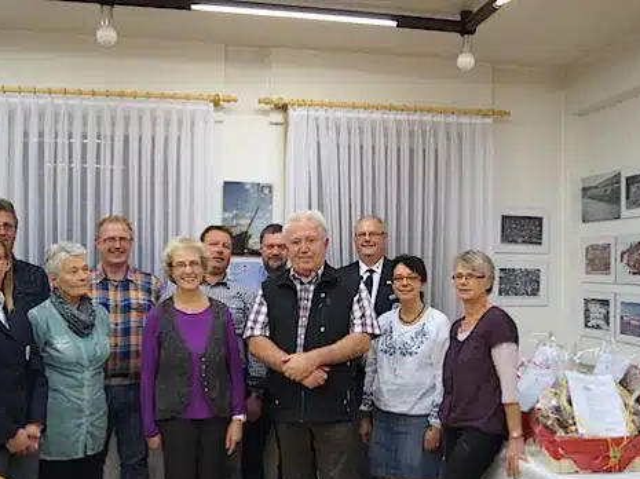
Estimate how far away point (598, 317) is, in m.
4.41
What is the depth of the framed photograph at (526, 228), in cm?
470.3
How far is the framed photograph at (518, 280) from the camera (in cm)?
471.1
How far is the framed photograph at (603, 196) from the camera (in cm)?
437.5
